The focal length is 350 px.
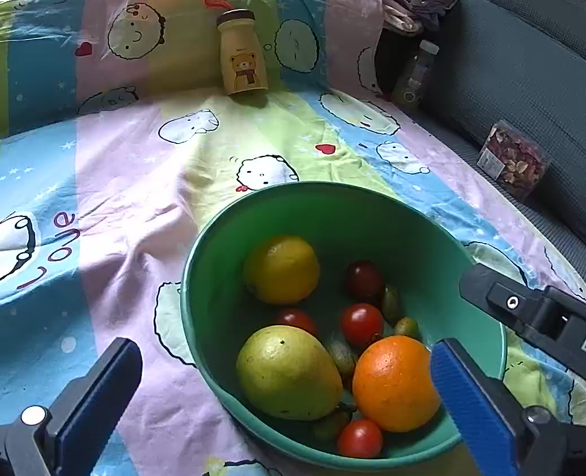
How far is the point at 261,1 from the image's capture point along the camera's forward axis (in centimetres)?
49.6

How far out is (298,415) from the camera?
174 millimetres

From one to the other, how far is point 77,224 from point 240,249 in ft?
0.523

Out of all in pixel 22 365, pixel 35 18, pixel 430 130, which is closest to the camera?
pixel 22 365

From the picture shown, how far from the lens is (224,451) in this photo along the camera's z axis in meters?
0.156

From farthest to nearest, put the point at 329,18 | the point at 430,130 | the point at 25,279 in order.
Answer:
the point at 430,130 > the point at 329,18 > the point at 25,279

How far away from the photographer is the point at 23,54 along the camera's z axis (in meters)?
0.333

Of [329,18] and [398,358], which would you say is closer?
[398,358]

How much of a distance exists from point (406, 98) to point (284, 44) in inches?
10.75

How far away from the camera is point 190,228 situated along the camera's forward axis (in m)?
0.286

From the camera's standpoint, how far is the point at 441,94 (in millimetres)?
627

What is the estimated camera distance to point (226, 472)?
0.151 m

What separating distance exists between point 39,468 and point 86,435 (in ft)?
0.066

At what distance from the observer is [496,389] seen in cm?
7.0

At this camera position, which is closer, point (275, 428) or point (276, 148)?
point (275, 428)

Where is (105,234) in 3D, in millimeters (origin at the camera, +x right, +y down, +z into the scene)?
(-153, -3, 255)

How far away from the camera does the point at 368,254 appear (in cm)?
27.9

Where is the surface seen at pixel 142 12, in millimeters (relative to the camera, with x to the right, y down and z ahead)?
(-221, -334, 400)

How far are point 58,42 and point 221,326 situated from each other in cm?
46.5

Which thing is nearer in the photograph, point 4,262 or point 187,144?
point 4,262

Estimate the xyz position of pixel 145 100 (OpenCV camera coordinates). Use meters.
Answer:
(-0.212, -0.200, 0.443)

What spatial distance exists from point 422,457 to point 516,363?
0.656ft

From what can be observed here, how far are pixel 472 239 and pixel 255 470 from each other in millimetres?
351
